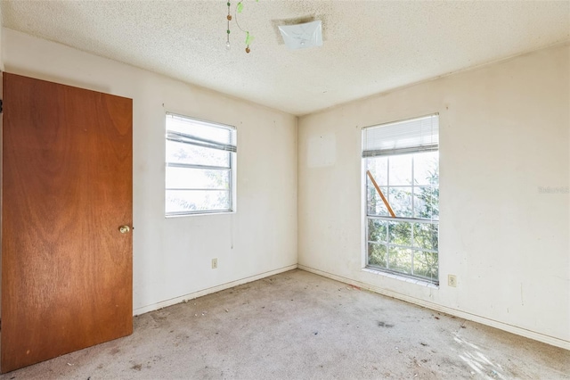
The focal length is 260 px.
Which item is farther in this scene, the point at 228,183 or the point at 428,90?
the point at 228,183

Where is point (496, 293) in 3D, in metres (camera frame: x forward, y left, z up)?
(2.33, -1.91, -0.93)

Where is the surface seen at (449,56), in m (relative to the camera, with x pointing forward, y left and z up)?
(2.27, -1.45, 1.17)

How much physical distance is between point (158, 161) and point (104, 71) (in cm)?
91

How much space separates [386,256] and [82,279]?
3080 mm

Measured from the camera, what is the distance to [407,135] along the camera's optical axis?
2.96 metres

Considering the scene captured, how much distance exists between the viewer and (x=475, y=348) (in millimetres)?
2016

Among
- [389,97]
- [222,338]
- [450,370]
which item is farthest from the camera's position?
[389,97]

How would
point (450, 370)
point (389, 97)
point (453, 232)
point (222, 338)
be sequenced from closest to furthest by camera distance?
point (450, 370) < point (222, 338) < point (453, 232) < point (389, 97)

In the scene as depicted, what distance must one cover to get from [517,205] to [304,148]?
2.63 metres

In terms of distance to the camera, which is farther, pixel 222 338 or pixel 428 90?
pixel 428 90

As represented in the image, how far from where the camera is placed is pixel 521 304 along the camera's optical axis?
221 centimetres

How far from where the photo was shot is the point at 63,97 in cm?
197

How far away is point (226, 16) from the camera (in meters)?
1.78

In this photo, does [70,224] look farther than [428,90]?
No

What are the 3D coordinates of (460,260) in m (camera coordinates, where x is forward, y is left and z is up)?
(2.55, -1.74, -0.69)

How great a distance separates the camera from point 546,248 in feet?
6.94

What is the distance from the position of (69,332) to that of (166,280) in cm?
88

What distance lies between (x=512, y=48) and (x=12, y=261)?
4.13 m

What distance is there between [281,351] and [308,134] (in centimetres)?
293

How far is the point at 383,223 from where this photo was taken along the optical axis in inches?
127

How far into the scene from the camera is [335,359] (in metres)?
1.89

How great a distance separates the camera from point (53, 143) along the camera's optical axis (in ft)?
6.35
